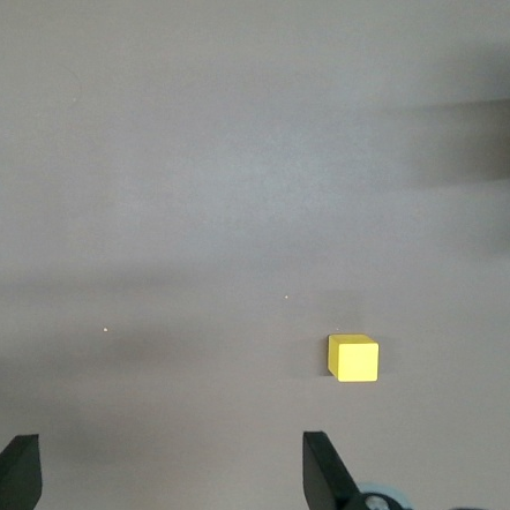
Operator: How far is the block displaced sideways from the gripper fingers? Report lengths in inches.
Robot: 8.1 in right.
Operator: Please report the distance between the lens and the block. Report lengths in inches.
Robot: Around 22.0 in.
